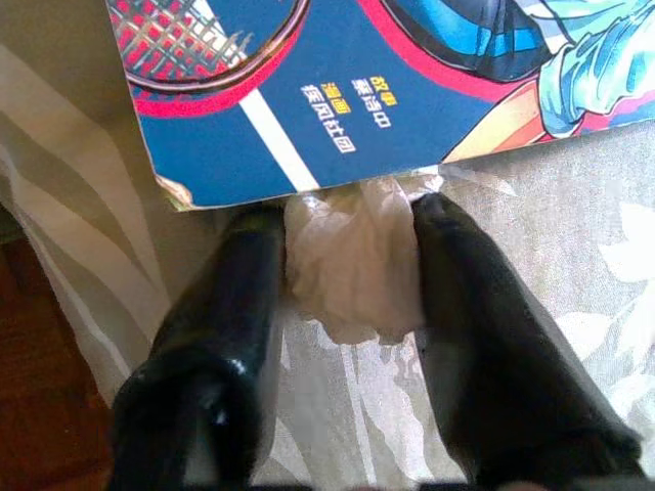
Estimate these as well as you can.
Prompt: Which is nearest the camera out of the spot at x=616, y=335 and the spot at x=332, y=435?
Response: The spot at x=332, y=435.

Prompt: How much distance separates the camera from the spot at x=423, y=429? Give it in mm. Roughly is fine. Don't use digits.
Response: One hundred thirty-six millimetres.

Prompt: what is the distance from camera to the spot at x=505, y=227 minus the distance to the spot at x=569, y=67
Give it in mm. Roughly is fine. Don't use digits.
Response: Twenty-six millimetres.

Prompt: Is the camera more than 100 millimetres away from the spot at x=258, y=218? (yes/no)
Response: No.

